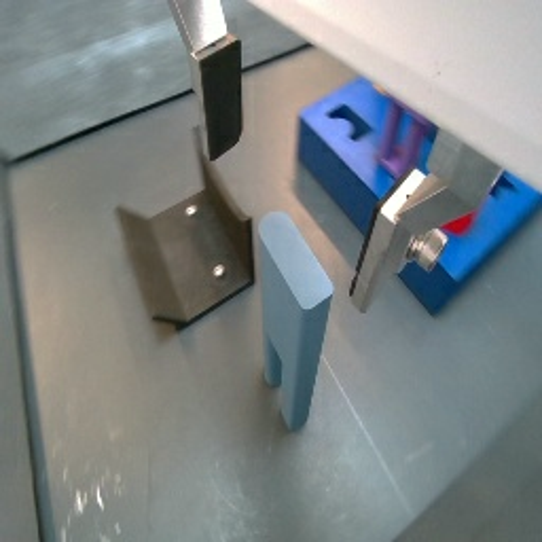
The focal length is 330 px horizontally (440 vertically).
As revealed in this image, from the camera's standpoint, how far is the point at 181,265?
0.355 meters

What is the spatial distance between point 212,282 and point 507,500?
0.901ft

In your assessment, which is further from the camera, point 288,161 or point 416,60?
point 288,161

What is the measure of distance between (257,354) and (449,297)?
0.189 metres

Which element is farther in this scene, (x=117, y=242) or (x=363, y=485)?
(x=117, y=242)

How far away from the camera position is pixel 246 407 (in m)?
0.294

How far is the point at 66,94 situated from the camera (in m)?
0.456

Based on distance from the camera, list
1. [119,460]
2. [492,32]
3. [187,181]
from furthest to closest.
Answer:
[187,181] → [119,460] → [492,32]

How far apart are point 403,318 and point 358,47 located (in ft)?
0.956

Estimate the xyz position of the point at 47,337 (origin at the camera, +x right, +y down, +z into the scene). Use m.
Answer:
(-0.216, 0.048, 0.327)

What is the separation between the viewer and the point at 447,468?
10.57 inches

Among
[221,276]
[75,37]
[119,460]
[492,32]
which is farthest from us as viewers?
[75,37]

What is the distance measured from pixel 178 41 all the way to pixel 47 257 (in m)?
0.302

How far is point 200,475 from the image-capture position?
0.884 feet

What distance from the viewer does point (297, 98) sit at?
1.646 feet

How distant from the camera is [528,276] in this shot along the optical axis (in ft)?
1.154

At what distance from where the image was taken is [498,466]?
0.822 ft

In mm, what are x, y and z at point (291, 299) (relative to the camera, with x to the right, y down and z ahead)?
(14, 10, 173)

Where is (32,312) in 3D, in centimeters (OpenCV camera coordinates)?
(-24.1, 3.0, 34.1)

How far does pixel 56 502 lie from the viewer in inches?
10.29

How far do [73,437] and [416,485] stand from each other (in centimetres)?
28.8

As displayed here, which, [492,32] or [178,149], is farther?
[178,149]
